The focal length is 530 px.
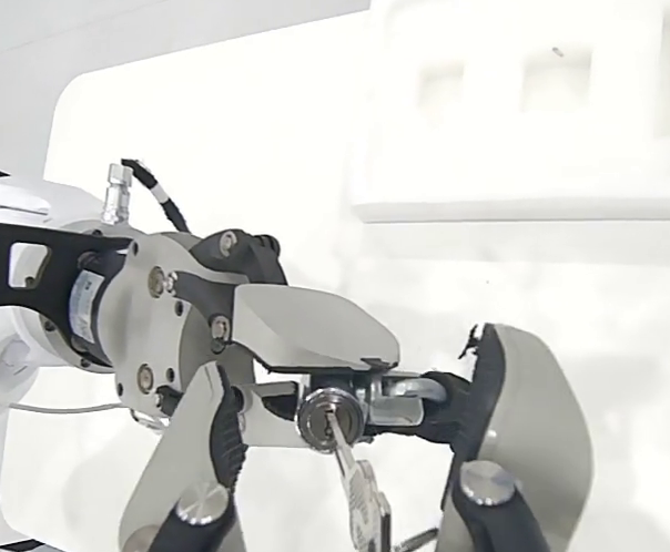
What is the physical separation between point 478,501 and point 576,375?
352mm

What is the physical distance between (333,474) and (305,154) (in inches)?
12.34

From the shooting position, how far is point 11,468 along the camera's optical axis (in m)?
0.65

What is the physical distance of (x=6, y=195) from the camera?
0.30 metres

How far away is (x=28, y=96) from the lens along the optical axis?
191.7cm

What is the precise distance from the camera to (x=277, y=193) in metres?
0.56

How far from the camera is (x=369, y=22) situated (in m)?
0.51

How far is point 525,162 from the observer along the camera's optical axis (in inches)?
16.29

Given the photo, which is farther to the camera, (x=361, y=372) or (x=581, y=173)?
(x=581, y=173)

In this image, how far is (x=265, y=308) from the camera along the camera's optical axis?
0.16 m

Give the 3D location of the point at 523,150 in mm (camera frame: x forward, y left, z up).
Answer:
(418, -142, 95)

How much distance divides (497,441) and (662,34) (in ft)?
1.37

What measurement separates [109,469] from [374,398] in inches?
20.90

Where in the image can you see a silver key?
(358, 493)

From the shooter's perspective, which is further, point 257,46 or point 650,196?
point 257,46

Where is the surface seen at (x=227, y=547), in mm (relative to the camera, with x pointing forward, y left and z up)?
(82, 18, -45)

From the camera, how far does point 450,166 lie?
1.443 ft

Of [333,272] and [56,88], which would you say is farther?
[56,88]
